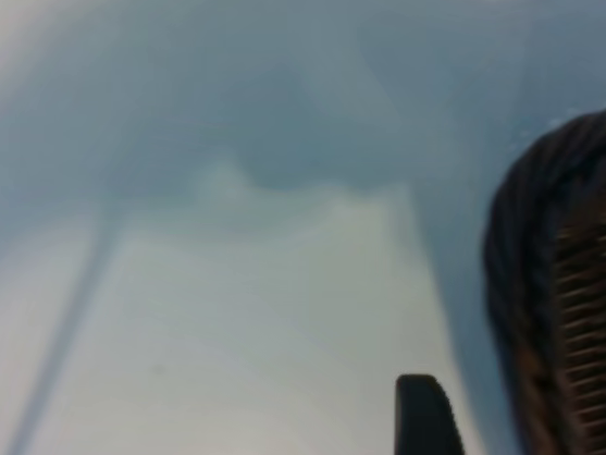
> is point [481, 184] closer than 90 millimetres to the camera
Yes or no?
no
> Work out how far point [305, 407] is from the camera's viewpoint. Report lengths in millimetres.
about 218 millimetres
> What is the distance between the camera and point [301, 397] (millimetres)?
about 218 millimetres
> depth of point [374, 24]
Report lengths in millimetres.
about 206 millimetres
